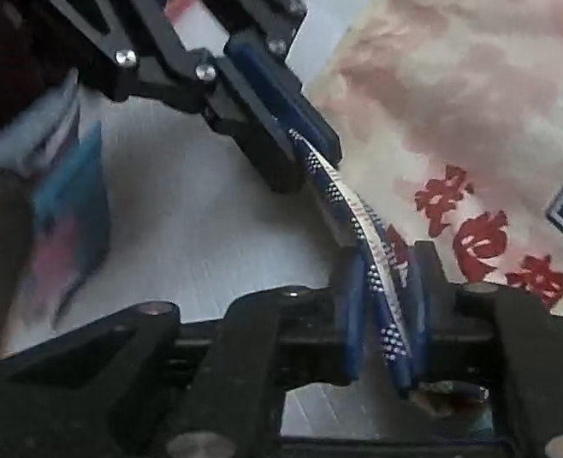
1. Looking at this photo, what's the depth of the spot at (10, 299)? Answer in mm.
402 millimetres.
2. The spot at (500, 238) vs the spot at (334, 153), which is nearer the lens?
The closer one is the spot at (500, 238).
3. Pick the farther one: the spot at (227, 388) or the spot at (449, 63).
The farther one is the spot at (449, 63).
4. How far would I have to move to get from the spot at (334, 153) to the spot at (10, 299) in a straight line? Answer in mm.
Estimated: 289 millimetres.
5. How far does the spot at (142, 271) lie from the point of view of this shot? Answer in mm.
Around 302 millimetres.
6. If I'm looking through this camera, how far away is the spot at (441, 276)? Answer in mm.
Roughly 116 millimetres from the viewpoint.
